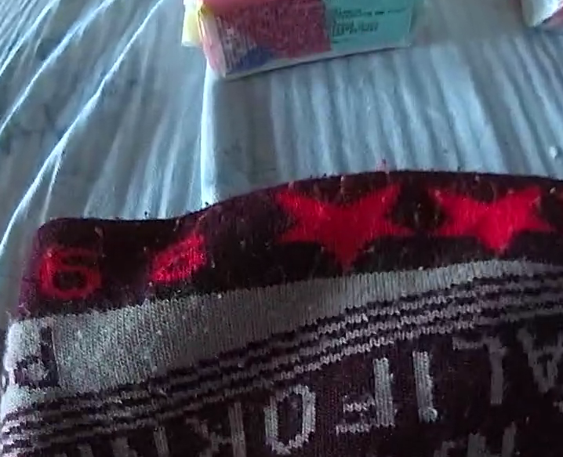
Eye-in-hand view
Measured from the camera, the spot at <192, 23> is 0.17 meters away.
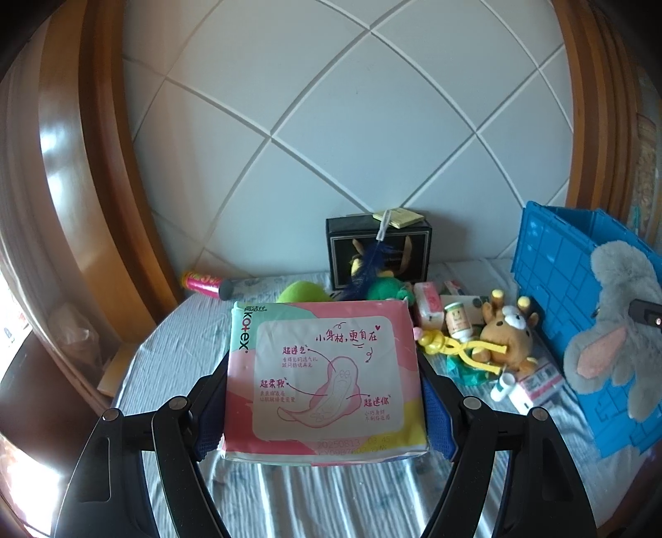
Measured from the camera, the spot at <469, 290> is 0.67 meters away.
